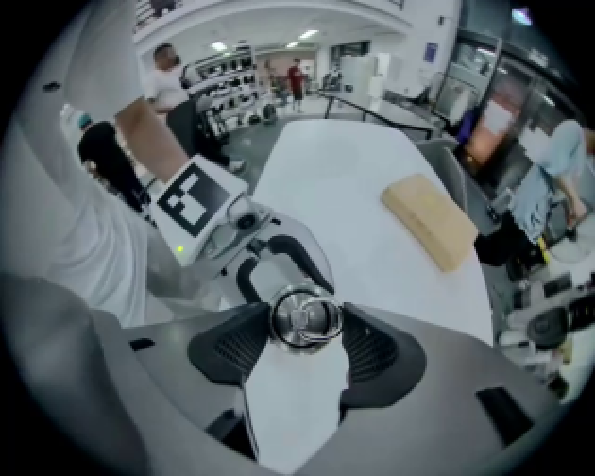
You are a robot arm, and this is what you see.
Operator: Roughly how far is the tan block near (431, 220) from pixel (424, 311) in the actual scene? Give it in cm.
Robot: 18
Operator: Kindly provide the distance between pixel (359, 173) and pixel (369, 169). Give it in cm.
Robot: 4
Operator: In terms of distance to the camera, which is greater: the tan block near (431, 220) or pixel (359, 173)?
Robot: pixel (359, 173)
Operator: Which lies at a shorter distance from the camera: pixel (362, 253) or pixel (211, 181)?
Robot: pixel (211, 181)
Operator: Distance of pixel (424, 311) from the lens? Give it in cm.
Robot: 18
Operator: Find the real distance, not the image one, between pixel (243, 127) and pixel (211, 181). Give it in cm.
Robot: 348
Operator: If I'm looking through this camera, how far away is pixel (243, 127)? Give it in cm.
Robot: 245
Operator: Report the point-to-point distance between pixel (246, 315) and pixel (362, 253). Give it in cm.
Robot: 22
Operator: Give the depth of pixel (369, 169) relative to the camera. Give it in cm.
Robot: 36
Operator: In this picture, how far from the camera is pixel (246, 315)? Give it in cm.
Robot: 7
